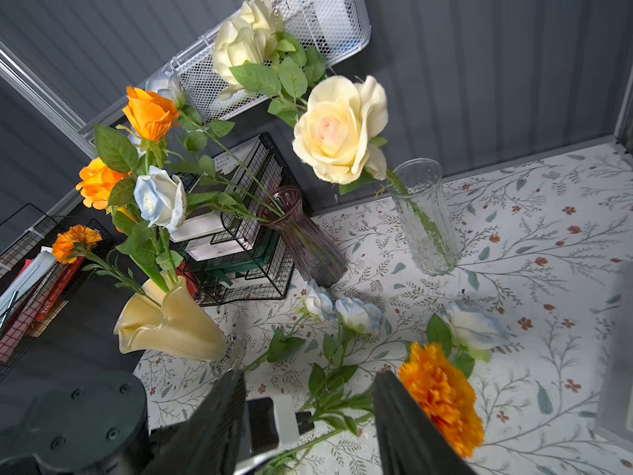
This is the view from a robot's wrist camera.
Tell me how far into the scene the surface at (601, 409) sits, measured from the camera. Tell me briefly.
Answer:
Depth: 0.301 m.
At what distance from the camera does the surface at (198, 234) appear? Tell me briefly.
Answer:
0.554 m or so.
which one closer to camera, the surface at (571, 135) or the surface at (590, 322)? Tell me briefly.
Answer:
the surface at (590, 322)
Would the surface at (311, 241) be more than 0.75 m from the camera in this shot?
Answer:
No
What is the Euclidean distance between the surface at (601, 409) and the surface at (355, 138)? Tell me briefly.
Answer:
Best guess: 0.386 m.
